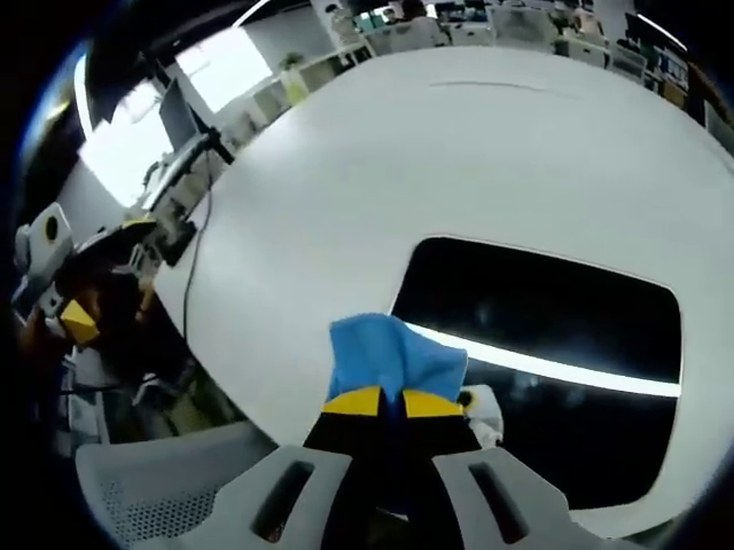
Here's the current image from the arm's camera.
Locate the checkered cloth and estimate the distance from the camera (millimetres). No checkered cloth visible
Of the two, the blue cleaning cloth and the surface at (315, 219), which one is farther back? The surface at (315, 219)
